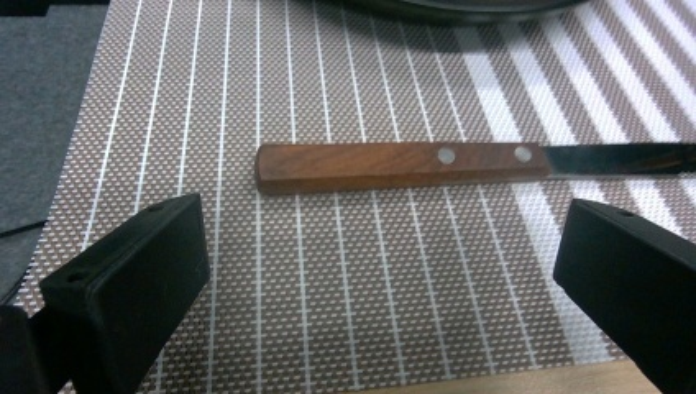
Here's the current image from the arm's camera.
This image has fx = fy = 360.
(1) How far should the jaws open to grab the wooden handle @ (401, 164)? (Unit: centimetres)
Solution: About 1.4 cm.
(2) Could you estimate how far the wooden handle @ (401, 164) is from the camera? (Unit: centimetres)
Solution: About 11.6 cm.
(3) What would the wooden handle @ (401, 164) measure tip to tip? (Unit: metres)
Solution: About 0.101 m.
